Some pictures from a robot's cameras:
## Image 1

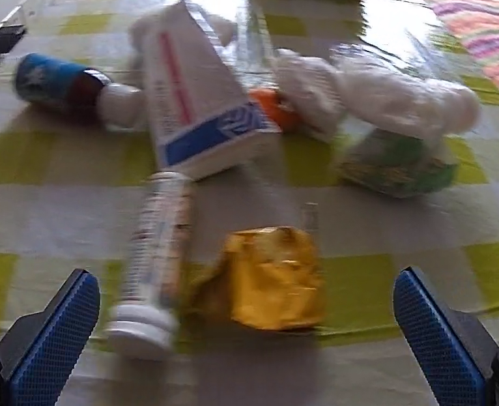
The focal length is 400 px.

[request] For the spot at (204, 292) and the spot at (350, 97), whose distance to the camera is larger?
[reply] The spot at (350, 97)
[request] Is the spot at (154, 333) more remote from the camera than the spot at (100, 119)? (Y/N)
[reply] N
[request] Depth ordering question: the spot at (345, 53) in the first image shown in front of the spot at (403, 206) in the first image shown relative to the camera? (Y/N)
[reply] N
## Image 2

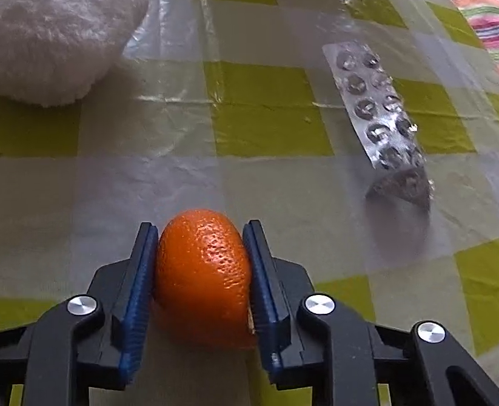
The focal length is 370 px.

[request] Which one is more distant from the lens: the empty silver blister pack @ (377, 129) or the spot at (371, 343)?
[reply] The empty silver blister pack @ (377, 129)
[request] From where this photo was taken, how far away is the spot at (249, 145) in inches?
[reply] 6.3 inches
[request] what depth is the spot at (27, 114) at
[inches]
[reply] 5.3 inches
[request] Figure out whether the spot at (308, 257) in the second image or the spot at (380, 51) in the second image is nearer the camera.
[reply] The spot at (308, 257) in the second image
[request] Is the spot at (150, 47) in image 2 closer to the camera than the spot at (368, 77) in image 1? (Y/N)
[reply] Y
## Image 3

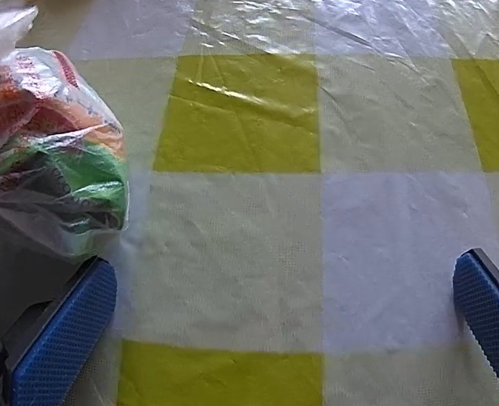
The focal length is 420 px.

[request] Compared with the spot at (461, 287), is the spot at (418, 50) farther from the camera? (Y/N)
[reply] Y
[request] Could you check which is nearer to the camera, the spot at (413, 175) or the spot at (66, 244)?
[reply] The spot at (66, 244)
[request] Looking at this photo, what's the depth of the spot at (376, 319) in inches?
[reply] 4.4 inches
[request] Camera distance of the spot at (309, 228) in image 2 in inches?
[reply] 5.9 inches
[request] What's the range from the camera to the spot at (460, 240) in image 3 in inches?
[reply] 4.7 inches
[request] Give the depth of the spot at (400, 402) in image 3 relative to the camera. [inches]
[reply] 3.9 inches
